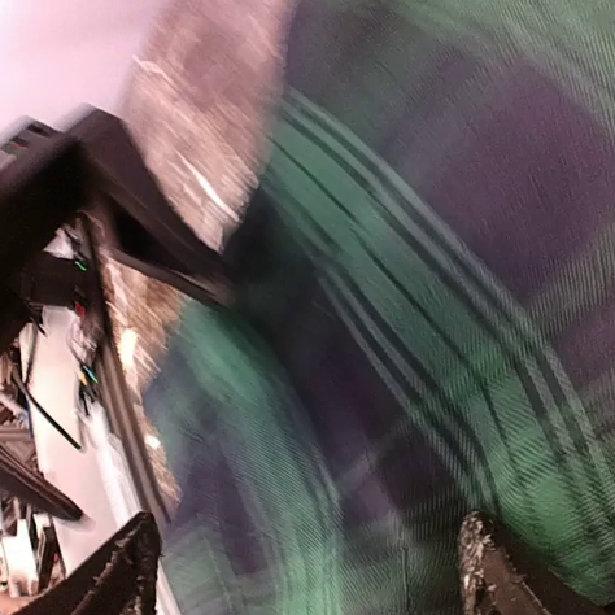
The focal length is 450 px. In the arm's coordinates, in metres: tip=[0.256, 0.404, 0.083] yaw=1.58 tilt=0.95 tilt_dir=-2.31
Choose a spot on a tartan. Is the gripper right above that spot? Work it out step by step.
Tartan: at (482, 317)
Going straight down, the gripper lands at: (399, 504)
Gap right in the image: about 0.025 m
Gap up in the image: about 0.053 m
Image right, in the arm's axes = (cos(yaw), sin(yaw)) = (cos(1.58), sin(1.58)) = (-0.009, 1.000)
Image up, in the arm's axes = (-sin(yaw), cos(yaw)) = (-1.000, -0.009)
Move = gap right * image right + gap up * image up = 0.025 * (-0.009, 1.000) + 0.053 * (-1.000, -0.009) = (-0.053, 0.025) m
Goal = tip + move = (0.256, 0.404) + (-0.053, 0.025) = (0.203, 0.429) m
Length of the move = sqrt((-0.053)^2 + 0.025^2) = 0.059 m
Lined up (within 0.02 m)? 0.059 >= 0.02, so no
